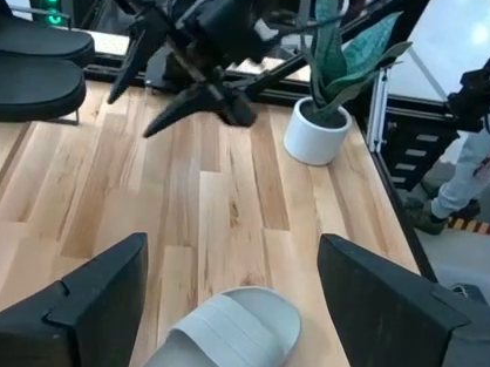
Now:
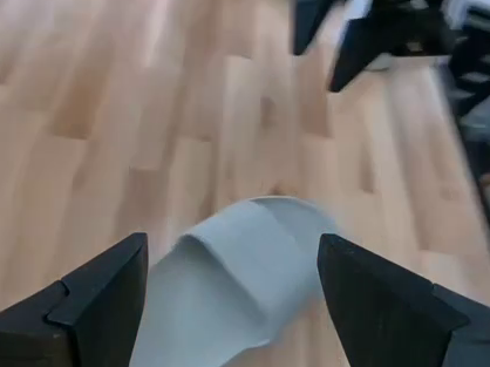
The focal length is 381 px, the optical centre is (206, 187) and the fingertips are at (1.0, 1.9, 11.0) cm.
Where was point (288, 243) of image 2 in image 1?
[254, 327]
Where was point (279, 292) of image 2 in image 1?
out of view
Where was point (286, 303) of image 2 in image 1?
out of view
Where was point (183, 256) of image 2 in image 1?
[172, 346]
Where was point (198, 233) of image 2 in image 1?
[183, 327]
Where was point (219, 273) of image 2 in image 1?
[202, 359]
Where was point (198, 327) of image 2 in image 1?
out of view
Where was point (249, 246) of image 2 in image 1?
[222, 334]
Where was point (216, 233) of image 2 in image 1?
[196, 325]
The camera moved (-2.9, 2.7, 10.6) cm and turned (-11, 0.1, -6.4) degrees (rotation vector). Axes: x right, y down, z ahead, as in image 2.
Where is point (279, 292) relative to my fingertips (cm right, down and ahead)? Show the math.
In image 1: out of view, so can't triangulate
Depth: about 26.7 cm
Right of the camera = (x - centre x) * depth / focal length = (279 - 206) * 26.7 / 381 = 5.1 cm
Down from the camera = (y - centre y) * depth / focal length = (292 - 187) * 26.7 / 381 = 7.4 cm
Offset = (right, down, depth) - fingertips = (5.1, 7.4, 26.7) - (1.0, 1.9, 11.0) = (4.1, 5.5, 15.7) cm
Would closing now pinch that exact spot? no
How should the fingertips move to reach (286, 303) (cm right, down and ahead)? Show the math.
In image 1: out of view, so can't triangulate
Depth: about 26.7 cm
Right of the camera = (x - centre x) * depth / focal length = (286 - 206) * 26.7 / 381 = 5.6 cm
Down from the camera = (y - centre y) * depth / focal length = (303 - 187) * 26.7 / 381 = 8.1 cm
Offset = (right, down, depth) - fingertips = (5.6, 8.1, 26.7) - (1.0, 1.9, 11.0) = (4.6, 6.2, 15.7) cm
Would closing now pinch that exact spot? no
